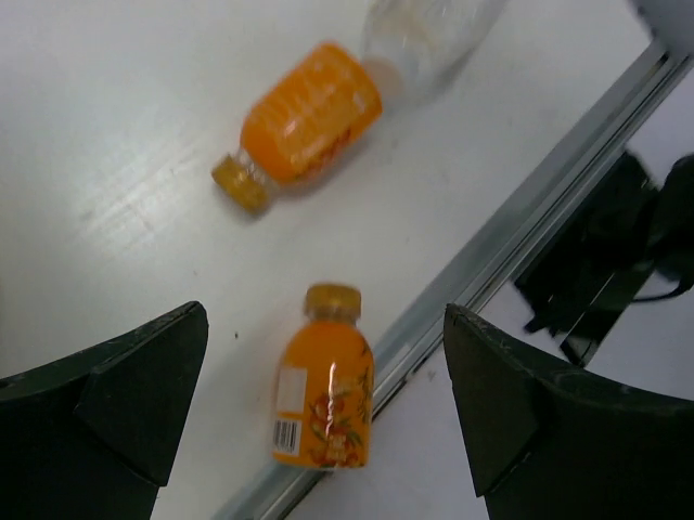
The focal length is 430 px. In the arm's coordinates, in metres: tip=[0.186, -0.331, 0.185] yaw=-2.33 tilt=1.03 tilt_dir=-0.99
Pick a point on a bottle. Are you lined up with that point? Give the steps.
Bottle: at (321, 432)
Where the gripper would land if lowered straight down: (250, 308)
Gap right in the picture ~ 0.033 m
Gap up in the picture ~ -0.073 m
Picture right, in the arm's axes = (cos(yaw), sin(yaw)) = (cos(-2.33), sin(-2.33)) = (-0.688, -0.725)
Picture up, in the arm's axes = (-sin(yaw), cos(yaw)) = (0.725, -0.688)
Move = gap right * picture right + gap up * picture up = 0.033 * (-0.688, -0.725) + (-0.073) * (0.725, -0.688) = (-0.076, 0.026) m
Target = tip + move = (0.186, -0.331) + (-0.076, 0.026) = (0.110, -0.305) m
Length of the move = sqrt((-0.076)**2 + 0.026**2) = 0.080 m
Lined up (within 0.02 m)? 0.080 >= 0.02, so no
